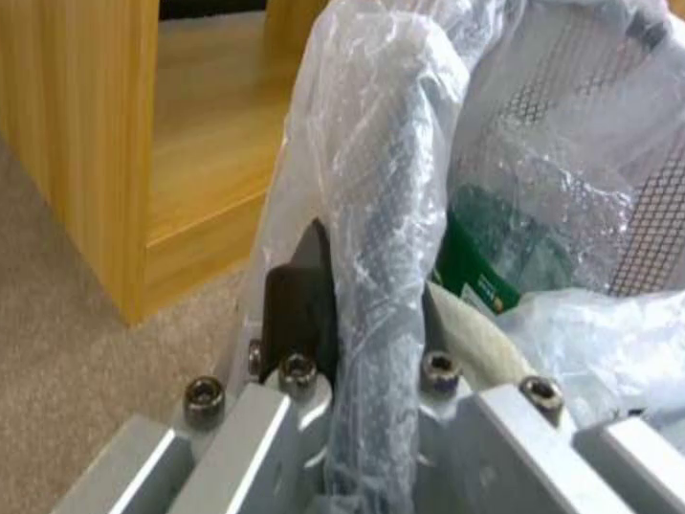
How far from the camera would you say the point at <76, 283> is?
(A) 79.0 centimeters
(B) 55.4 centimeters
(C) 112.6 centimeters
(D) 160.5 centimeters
B

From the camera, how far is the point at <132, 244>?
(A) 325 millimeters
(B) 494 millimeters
B

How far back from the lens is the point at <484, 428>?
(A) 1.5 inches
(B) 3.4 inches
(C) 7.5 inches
B

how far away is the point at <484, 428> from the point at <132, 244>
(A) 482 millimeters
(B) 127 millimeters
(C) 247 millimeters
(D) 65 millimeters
A

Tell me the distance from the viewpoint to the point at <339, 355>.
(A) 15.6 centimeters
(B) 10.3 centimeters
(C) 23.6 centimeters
B

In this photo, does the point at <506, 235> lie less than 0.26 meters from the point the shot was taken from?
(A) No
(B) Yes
B

